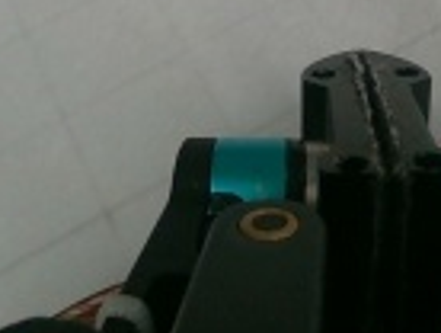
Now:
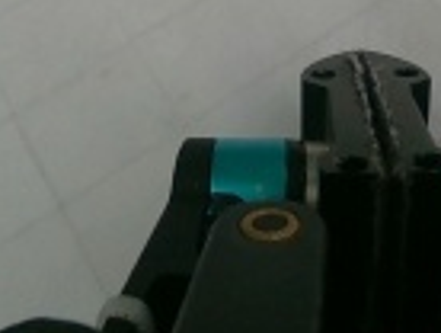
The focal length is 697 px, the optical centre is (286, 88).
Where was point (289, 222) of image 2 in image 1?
on the gripper
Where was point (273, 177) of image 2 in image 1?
on the gripper
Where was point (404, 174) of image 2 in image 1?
on the gripper
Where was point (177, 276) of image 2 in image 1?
on the gripper
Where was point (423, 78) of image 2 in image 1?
on the gripper
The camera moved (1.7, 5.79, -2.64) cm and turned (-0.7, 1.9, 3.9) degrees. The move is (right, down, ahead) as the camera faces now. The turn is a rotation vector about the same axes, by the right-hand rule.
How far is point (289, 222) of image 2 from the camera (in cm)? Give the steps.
Same point in image 1: it moves with the camera, so can't triangulate
Estimated depth ≈ 6.6 cm
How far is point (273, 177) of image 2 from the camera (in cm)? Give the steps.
Same point in image 1: it moves with the camera, so can't triangulate
Estimated depth ≈ 7.5 cm
